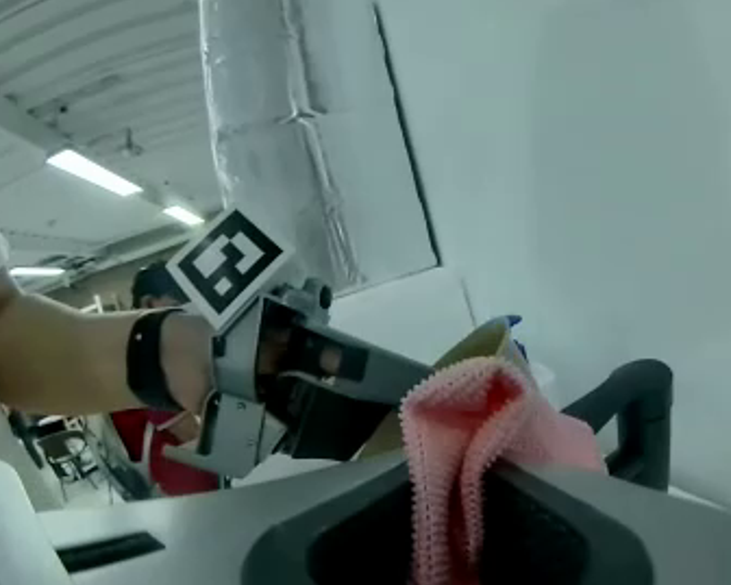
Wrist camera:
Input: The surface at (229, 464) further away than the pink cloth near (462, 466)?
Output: yes
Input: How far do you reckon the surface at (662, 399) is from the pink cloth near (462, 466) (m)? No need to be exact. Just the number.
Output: 0.17
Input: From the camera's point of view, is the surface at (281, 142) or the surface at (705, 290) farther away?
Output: surface at (281, 142)
